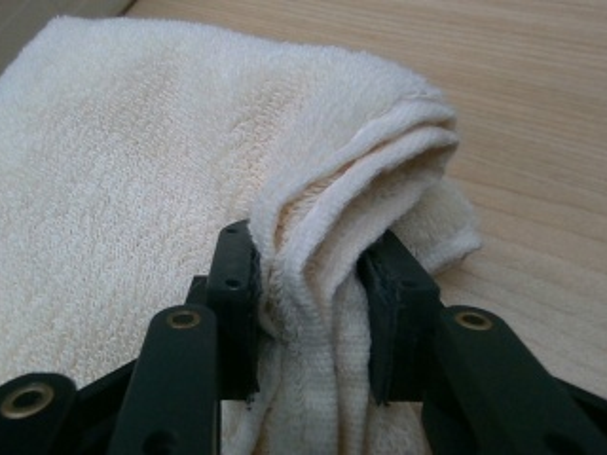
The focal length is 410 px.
[request] Could you estimate how far pixel (408, 370) is from the camera? [m] Tell me briefly.
[reply] That's 0.076 meters.
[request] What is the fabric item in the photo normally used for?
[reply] It is normally used for drying things, such as hands or skin.
[request] Okay, how far behind the towel @ (312, 275) does pixel (363, 46) sit? [m] Tell me briefly.
[reply] Roughly 0.095 meters farther from the camera.
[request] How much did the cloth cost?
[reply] Can't tell from the photo.
[request] Estimate depth: pixel (549, 27). [m] Tell me briefly.
[reply] Approximately 0.156 meters.
[request] What distance separates pixel (245, 163) from the camera? [m] Tell me briefly.
[reply] 0.091 meters.
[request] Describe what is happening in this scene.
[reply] A black two-fingered gripper is pinching the edge of a folded cream-colored towel. The towel rests on a light surface with a wood grain pattern.
